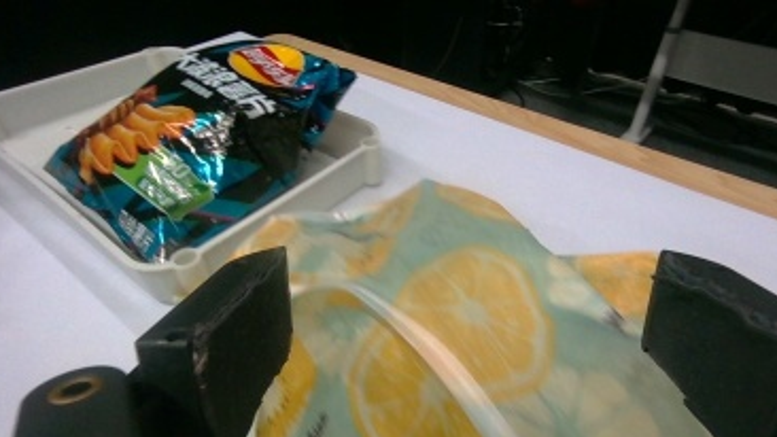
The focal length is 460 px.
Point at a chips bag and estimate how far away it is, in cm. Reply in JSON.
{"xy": [185, 158], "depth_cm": 29.4}
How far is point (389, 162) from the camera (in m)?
0.41
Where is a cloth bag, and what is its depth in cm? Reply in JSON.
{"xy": [417, 291], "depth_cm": 14.8}
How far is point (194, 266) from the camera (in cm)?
25.9
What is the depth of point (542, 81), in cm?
204.7
